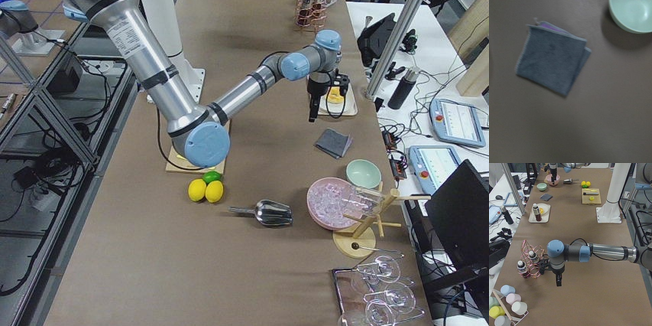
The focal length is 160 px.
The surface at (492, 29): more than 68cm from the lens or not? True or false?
false

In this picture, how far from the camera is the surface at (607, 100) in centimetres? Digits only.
34.0

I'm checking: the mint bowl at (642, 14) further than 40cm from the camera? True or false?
false

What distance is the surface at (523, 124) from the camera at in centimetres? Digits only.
34.1

